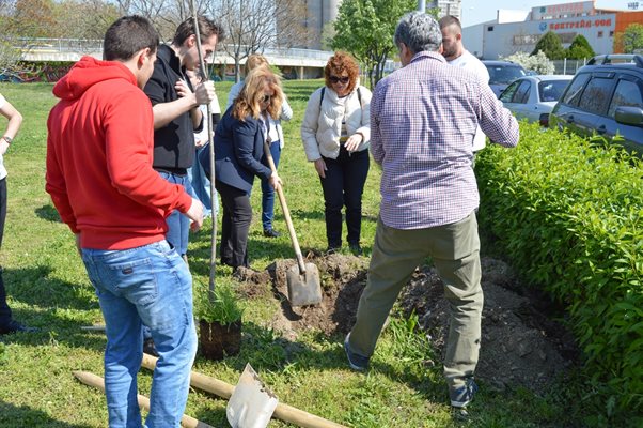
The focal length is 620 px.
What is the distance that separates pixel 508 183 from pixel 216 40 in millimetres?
2539

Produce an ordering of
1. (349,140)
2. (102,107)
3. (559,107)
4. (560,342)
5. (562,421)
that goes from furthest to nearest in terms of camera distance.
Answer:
(559,107)
(349,140)
(560,342)
(562,421)
(102,107)

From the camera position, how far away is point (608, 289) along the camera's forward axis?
325 cm

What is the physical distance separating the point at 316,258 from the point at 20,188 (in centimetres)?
623

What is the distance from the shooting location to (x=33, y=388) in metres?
3.77

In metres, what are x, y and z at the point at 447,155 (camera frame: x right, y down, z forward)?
(0.65, -0.30, 3.21)

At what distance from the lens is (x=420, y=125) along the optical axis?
321 centimetres

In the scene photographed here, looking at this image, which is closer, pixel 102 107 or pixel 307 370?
pixel 102 107

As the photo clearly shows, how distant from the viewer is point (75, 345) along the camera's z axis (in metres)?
4.30

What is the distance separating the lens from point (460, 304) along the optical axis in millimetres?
3447

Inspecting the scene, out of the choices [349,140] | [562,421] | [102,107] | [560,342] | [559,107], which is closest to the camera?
[102,107]

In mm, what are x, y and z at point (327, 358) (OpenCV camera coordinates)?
(39, 953, 4082)

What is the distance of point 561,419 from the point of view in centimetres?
339

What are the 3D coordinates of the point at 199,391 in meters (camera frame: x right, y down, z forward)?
(-0.73, 1.06, 3.72)

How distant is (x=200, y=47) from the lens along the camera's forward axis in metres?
3.56

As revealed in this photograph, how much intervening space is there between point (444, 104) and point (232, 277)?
280cm

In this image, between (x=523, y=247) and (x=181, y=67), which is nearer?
(x=181, y=67)

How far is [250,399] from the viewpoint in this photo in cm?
327

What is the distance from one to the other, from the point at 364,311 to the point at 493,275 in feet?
5.30

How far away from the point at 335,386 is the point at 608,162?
2.58 metres

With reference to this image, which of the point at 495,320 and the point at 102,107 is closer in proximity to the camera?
the point at 102,107

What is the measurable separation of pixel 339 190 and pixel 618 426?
315 cm

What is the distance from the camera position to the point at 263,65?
17.8 ft
